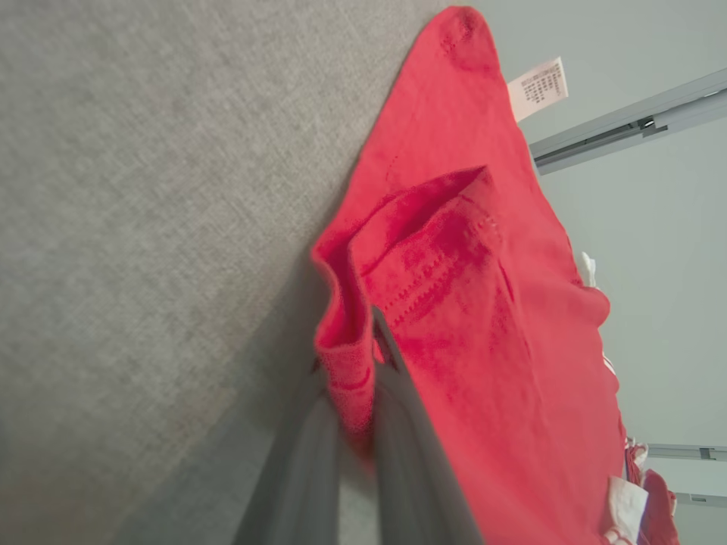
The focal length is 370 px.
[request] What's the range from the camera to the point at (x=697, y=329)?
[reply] 77.0 centimeters
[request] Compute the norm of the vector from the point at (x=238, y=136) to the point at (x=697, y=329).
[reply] 101.0 centimeters
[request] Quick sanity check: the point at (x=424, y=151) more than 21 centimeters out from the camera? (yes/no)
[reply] No
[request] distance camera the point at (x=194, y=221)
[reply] 7.8 centimeters
